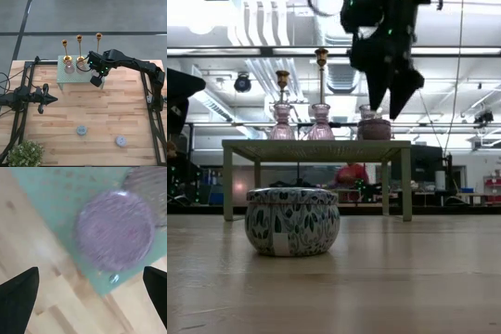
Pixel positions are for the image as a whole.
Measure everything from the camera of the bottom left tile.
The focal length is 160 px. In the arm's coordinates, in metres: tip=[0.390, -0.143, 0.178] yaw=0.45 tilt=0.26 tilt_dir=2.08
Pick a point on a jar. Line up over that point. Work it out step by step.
Jar: at (115, 230)
Going straight down, the gripper lands at: (93, 270)
Gap right in the picture ≈ 0.015 m
Gap up in the picture ≈ 0.032 m
Picture right, in the arm's axes = (cos(yaw), sin(yaw)) = (cos(0.45), sin(0.45)) = (0.900, 0.435)
Picture up, in the arm's axes = (-sin(yaw), cos(yaw)) = (-0.435, 0.900)
Move = gap right × picture right + gap up × picture up = 0.015 × (0.900, 0.435) + 0.032 × (-0.435, 0.900) = (0.000, 0.035) m
Goal = tip + move = (0.390, -0.143) + (0.000, 0.035) = (0.390, -0.108) m
Length of the move = √(0.000² + 0.035²) = 0.035 m
Already lined up (within 0.02 m)? 0.035 ≥ 0.02, so no
